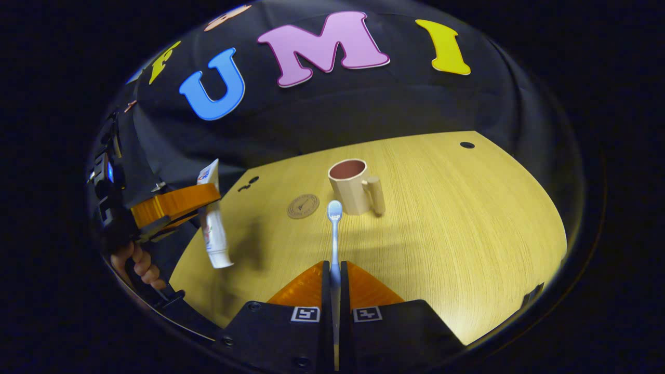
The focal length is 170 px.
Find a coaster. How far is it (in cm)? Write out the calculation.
Position in the image: (303, 206)
Edge pixels: (288, 214), (318, 198)
Size in pixels = sqrt((318 - 288)^2 + (214 - 198)^2) = 34 px
Physical size: about 9.0 cm
Distance = focal length * physical size / size in pixels = 170 * 9.0 / 34 = 45.0 cm
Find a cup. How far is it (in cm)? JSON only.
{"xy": [353, 187], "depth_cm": 29.2}
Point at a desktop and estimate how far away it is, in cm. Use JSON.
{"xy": [467, 233], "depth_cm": 20.8}
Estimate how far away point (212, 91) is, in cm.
38.1
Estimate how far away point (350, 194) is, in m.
0.303
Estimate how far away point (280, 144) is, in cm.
63.2
